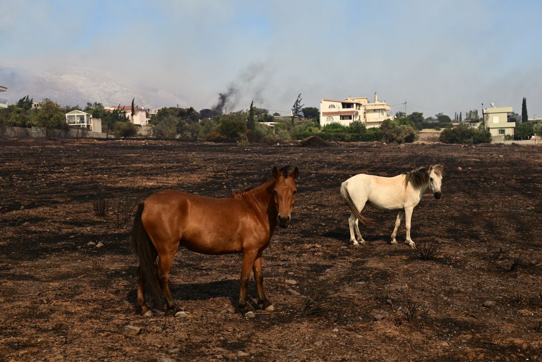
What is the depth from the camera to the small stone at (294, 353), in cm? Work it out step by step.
Edges: (286, 355), (304, 351)
True span parallel to the image plane ≈ 22.8 cm
Span in the image = √((304 − 286)² + (355 − 351)²) = 18 px
Focal length ≈ 500 px
Depth = focal length × true span ÷ span in the image = 500 × 22.8 ÷ 18 = 633.3 cm
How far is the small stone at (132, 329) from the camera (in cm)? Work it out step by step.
Edges: (123, 327), (141, 330)
True span parallel to the image plane ≈ 24.5 cm
Span in the image = √((141 − 123)² + (330 − 327)²) = 18 px
Depth = focal length × true span ÷ span in the image = 500 × 24.5 ÷ 18 = 680.6 cm
